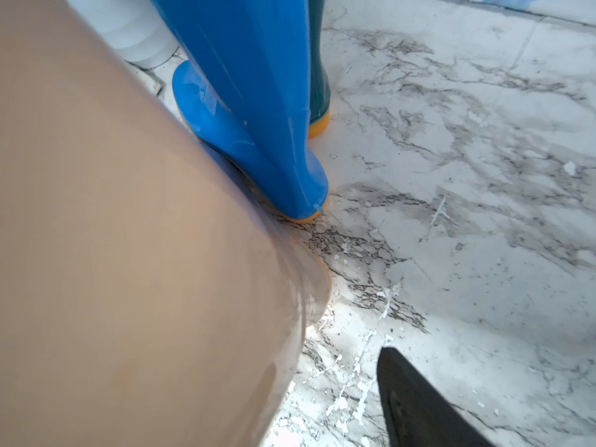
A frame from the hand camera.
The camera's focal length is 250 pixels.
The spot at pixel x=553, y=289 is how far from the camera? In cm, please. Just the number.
21.4
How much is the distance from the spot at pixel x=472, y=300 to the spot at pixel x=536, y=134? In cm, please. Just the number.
16.2
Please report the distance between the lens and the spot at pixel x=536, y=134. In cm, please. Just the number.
25.3
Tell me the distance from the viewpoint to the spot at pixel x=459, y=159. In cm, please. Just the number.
25.5
